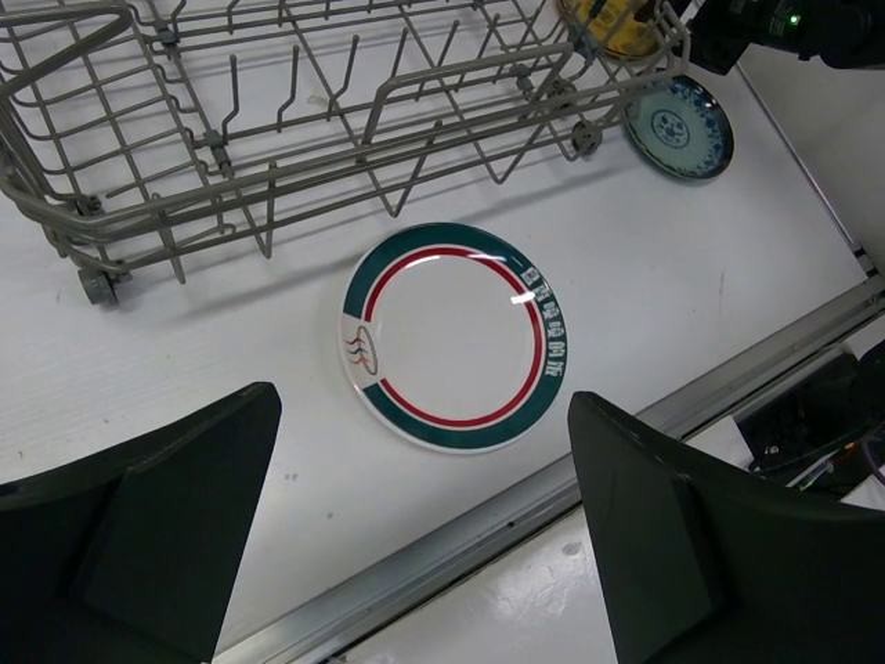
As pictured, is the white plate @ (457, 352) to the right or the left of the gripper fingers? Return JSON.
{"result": "right"}
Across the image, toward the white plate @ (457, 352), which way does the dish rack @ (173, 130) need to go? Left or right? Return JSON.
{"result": "right"}
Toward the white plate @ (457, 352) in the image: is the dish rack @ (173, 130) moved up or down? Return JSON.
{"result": "down"}
